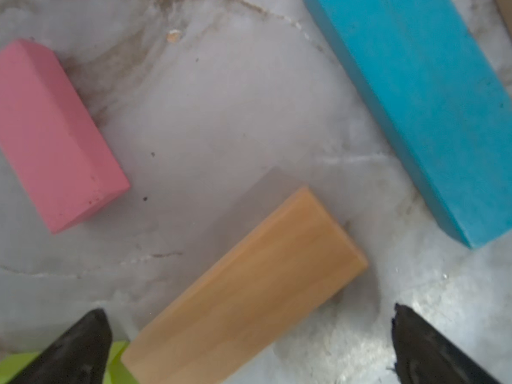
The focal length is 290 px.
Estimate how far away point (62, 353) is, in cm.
7.5
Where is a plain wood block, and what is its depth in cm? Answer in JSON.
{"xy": [295, 260], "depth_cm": 9.1}
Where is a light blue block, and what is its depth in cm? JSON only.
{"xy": [378, 3], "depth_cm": 8.0}
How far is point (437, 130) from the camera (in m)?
0.082
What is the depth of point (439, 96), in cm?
8.1
